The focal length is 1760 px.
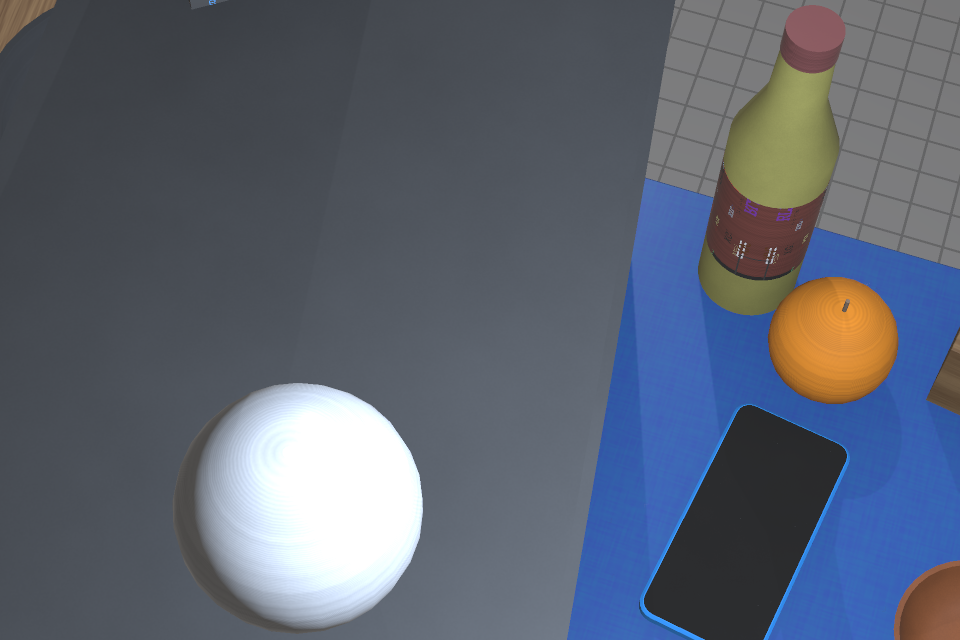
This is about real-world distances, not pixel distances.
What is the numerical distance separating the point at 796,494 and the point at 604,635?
0.137m

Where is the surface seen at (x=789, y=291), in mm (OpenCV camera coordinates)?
(186, -17, 1058)

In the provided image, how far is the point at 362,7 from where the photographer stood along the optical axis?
0.646m

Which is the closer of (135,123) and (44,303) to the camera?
(44,303)

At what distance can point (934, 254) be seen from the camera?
2150mm

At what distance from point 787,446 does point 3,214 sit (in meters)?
0.543

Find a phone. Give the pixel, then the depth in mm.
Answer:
[745,529], 982 mm

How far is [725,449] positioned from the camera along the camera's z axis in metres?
1.007

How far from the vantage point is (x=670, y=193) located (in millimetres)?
1106

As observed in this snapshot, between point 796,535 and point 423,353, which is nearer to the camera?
point 423,353

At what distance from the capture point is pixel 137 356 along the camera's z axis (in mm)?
571

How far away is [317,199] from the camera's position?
60.3 cm

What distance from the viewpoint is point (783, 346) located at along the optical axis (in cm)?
99.7

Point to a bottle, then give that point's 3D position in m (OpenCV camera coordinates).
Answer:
(775, 172), at (0.157, -0.079, 0.939)

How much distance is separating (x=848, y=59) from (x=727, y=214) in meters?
1.381

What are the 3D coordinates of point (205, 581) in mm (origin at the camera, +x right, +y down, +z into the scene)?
(-76, 72, 488)

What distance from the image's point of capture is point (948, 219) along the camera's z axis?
217.6 centimetres

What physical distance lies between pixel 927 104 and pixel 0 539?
1.904 metres

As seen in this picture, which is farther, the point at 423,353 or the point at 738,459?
the point at 738,459
